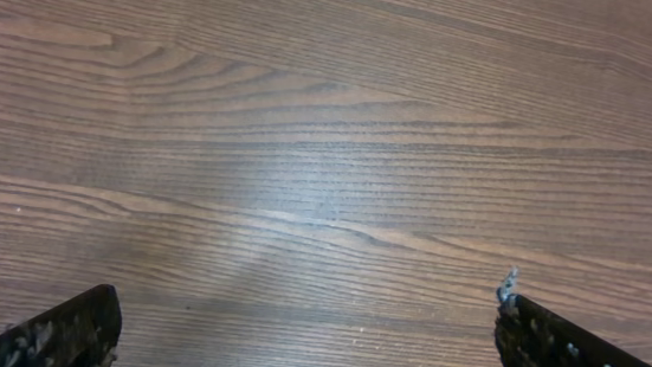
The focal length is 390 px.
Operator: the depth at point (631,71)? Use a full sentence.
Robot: The estimated depth of point (631,71) from the camera is 42.1 centimetres.
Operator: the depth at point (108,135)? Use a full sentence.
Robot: The estimated depth of point (108,135) from the camera is 28.9 centimetres.
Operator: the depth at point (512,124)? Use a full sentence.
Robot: The estimated depth of point (512,124) from the camera is 37.6 centimetres.
